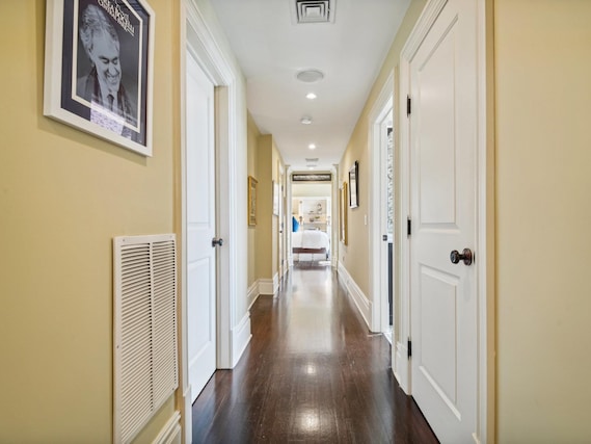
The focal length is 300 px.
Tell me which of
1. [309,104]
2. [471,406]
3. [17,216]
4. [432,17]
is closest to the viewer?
[17,216]

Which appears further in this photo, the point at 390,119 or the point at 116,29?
the point at 390,119

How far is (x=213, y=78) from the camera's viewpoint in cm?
210

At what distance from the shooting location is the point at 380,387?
1.91 meters

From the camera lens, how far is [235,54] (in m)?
2.37

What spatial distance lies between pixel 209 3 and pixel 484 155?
1.73 meters

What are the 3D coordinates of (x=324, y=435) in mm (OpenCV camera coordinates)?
(141, 1030, 1474)

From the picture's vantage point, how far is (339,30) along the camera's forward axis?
2055 mm

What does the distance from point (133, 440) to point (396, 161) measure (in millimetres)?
1962

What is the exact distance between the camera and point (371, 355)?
241 cm

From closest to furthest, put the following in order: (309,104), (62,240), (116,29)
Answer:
1. (62,240)
2. (116,29)
3. (309,104)

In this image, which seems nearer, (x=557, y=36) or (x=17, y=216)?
(x=17, y=216)

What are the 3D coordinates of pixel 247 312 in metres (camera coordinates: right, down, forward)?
(-0.43, 0.81, 2.75)

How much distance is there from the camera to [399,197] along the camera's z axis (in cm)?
201

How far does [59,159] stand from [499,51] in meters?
1.33

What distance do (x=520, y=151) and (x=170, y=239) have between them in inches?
50.3

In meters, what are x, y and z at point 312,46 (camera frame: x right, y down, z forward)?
(0.12, -1.29, 2.24)

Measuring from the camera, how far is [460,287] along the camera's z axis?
4.07ft

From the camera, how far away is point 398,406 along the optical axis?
171 cm

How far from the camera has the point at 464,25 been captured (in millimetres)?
1175

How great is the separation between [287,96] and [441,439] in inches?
118

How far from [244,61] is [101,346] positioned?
2.31 meters
